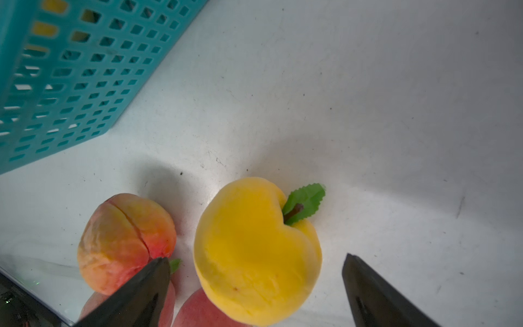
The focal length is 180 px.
1. Quick one: is the teal basket at 82,51 leftward of the tool tip? Reply YES or NO.
YES
2. What distance is the pink-orange peach at 129,233 from the robot's fingertips (cm)? A rough figure will do.
10 cm
3. How far is the teal basket at 82,51 in front of your fingers, counting only the direction they point (cm)? A rough figure will do.
4 cm
